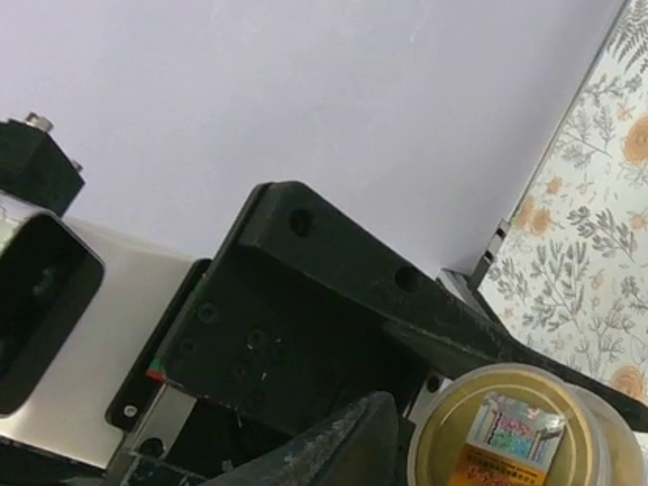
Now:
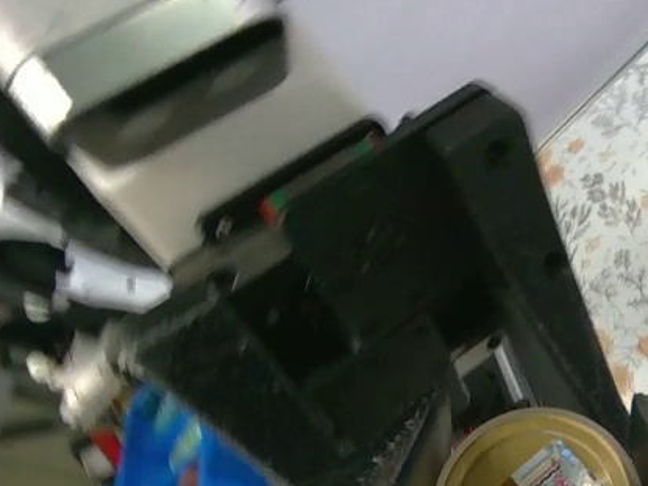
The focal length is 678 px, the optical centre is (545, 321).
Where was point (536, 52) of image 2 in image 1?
[490, 106]
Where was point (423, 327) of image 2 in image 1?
moved
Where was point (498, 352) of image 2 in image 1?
hidden
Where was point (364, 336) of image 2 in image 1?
moved
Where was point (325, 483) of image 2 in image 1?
on the gripper
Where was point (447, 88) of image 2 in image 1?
[416, 169]
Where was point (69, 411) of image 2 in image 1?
out of view
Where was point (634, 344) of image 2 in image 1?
out of view
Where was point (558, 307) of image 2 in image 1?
moved
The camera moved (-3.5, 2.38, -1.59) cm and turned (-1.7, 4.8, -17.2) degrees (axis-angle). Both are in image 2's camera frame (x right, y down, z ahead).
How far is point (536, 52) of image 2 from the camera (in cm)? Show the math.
Match in image 1: (490, 106)
Lens distortion: small
With the camera's turn undone = (490, 106) rotated by (1.7, -4.8, 17.2) degrees = (503, 67)
Disparity in x = 503 − 536 = -33 px
Pixels from centre = 503 − 545 = -42 px
Depth = (focal length × move right − pixels from centre × move ahead) / disparity = (678 × (-3.5) − (-42) × (-1.59)) / (-33) = (-2373 − 66.78) / (-33) = -2439.78 / (-33) = 73.9 cm
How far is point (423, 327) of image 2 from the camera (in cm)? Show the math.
Match in image 1: it moved, so can't triangulate
Depth ≈ 19.1 cm
